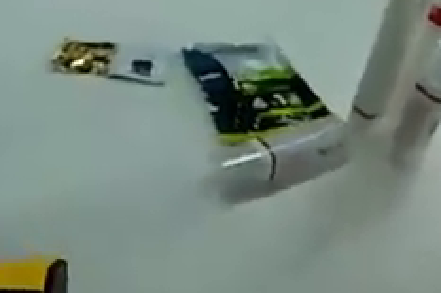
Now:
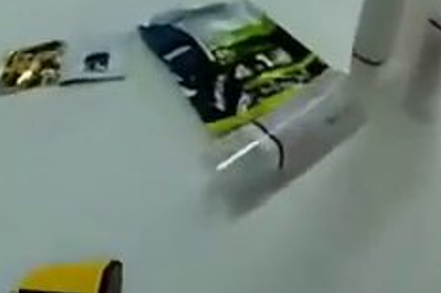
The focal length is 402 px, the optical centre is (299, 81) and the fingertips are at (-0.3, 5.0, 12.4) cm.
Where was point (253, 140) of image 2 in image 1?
[255, 152]
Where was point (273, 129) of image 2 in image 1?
[273, 147]
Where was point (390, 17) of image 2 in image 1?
[387, 80]
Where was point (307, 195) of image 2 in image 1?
[291, 204]
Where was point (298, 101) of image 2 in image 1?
[299, 132]
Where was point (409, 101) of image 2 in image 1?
[392, 151]
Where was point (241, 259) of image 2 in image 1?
[223, 238]
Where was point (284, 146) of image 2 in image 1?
[278, 160]
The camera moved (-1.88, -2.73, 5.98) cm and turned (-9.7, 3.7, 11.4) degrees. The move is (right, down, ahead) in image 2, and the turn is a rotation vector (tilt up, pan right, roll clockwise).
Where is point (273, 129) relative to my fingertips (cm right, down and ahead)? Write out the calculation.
Same point in image 1: (273, 147)
Lens distortion: small
Without the rotation = (273, 147) rotated by (9.7, -3.7, -11.4) degrees = (254, 85)
Shift in y = 85 - 129 = -44 px
Pixels from centre = 85 - 81 = 4 px
Depth = (focal length · move down - pixels from centre · move ahead) / shift = (402 · (-2.73) - 4 · 5.98) / (-44) = (-1097.46 - 23.92) / (-44) = -1121.38 / (-44) = 25.5 cm
Right of the camera = (x - centre x) · depth / focal length = (273 - 299) · 25.5 / 402 = -1.6 cm
Down from the camera = (y - centre y) · depth / focal length = (129 - 81) · 25.5 / 402 = 3.0 cm
Offset = (right, down, depth) - fingertips = (-1.6, 3.0, 25.5) - (-0.3, 5.0, 12.4) = (-1.3, -2.0, 13.1) cm
Between the fingers? no
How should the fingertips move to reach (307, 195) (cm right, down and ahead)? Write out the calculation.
Same point in image 1: (291, 204)
Lens distortion: small
Without the rotation = (291, 204) rotated by (9.7, -3.7, -11.4) degrees = (283, 135)
Shift in y = 135 - 195 = -60 px
Pixels from centre = 135 - 81 = 54 px
Depth = (focal length · move down - pixels from centre · move ahead) / shift = (402 · (-2.73) - 54 · 5.98) / (-60) = (-1097.46 - 322.92) / (-60) = -1420.38 / (-60) = 23.7 cm
Right of the camera ≈ 0.5 cm
Down from the camera ≈ 6.9 cm
Offset = (right, down, depth) - fingertips = (0.5, 6.9, 23.7) - (-0.3, 5.0, 12.4) = (0.8, 1.9, 11.3) cm
Between the fingers? no
